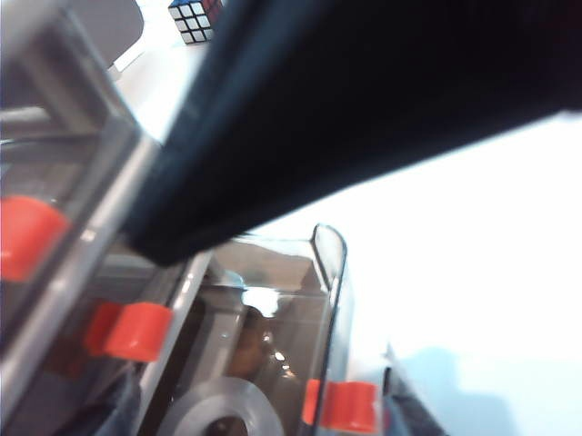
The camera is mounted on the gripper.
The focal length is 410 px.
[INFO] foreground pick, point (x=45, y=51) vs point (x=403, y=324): point (x=45, y=51)
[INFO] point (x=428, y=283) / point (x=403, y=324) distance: 4 centimetres
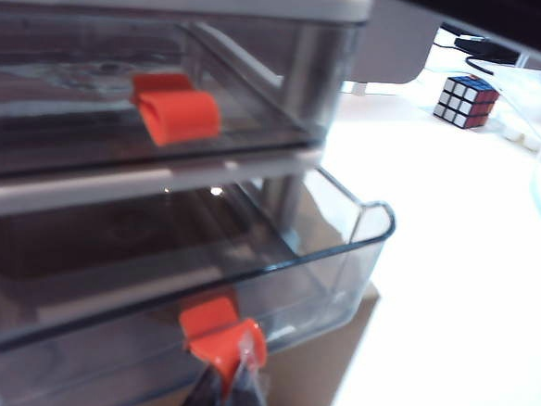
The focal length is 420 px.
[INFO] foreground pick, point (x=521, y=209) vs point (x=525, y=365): point (x=525, y=365)
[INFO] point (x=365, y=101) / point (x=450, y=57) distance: 38 centimetres
